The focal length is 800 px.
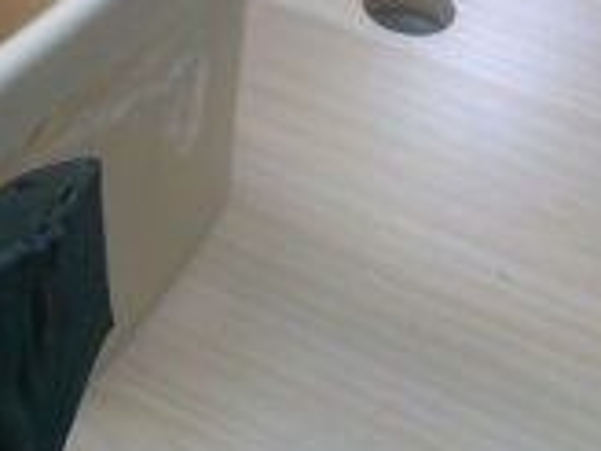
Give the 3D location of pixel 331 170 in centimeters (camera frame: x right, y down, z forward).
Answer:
(1.3, -2.4, 33.9)

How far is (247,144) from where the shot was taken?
13.56 inches

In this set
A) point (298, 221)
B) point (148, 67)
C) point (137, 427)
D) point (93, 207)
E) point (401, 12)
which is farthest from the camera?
point (401, 12)

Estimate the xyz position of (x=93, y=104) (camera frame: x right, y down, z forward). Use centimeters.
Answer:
(-4.8, -2.8, 18.2)

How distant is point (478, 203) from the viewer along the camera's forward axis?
0.335m

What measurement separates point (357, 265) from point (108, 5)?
168 millimetres

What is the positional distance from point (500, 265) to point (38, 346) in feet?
0.856

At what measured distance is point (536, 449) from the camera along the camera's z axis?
0.271 m

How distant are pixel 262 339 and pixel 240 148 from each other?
93 millimetres

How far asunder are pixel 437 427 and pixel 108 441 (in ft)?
0.354

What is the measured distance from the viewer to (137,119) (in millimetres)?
206

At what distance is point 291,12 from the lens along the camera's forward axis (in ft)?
1.325

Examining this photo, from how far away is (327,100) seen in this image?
366 millimetres

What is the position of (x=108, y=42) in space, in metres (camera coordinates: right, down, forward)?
(-0.043, -0.041, 0.173)

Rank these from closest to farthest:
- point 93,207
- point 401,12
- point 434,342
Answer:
1. point 93,207
2. point 434,342
3. point 401,12

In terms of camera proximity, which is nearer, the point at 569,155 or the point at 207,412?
the point at 207,412

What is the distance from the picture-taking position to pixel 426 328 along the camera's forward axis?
29.6 cm

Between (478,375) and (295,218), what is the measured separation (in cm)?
9.3

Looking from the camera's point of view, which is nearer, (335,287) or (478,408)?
(478,408)

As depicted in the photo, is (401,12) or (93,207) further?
(401,12)

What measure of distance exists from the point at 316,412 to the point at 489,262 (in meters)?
0.095

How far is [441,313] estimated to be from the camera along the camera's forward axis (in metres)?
0.300

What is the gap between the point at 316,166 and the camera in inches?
13.37
